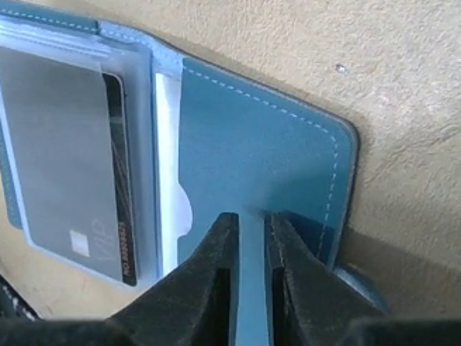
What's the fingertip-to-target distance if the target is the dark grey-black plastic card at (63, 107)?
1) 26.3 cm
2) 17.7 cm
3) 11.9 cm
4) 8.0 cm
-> 4
